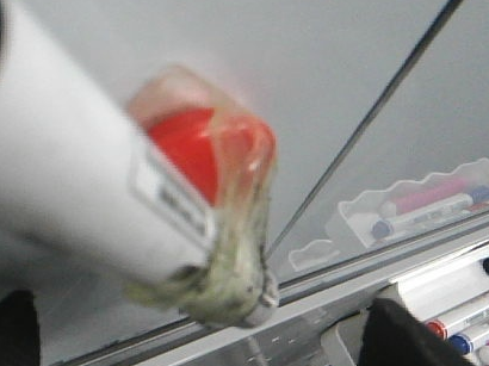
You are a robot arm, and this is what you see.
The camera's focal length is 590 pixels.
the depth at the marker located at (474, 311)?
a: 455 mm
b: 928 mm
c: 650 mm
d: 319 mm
a
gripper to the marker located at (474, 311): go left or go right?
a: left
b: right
b
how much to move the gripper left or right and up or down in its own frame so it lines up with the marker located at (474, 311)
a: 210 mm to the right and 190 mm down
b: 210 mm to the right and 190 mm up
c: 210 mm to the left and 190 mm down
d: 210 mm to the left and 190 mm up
a
